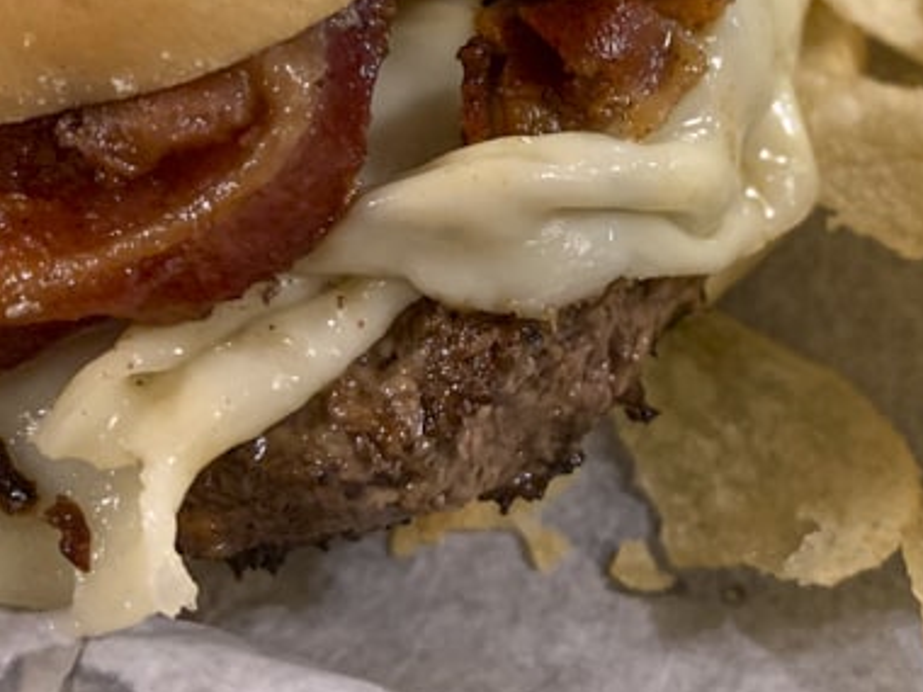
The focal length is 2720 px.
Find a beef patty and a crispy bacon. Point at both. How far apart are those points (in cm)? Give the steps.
Beef patty: at (433, 423), depth ≈ 27.2 cm
Crispy bacon: at (593, 8), depth ≈ 27.6 cm
Difference in the image plane ≈ 4.5 cm
Depth difference = 27.6 - 27.2 = 0.4 cm
Distance = √(difference in the image plane² + depth difference²) = √(4.5² + 0.4²) = 4.5 cm
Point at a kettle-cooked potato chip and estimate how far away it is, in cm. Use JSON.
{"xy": [768, 460], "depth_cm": 31.9}
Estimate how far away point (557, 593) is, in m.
0.317
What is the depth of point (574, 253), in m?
0.274
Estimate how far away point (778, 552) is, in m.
0.308
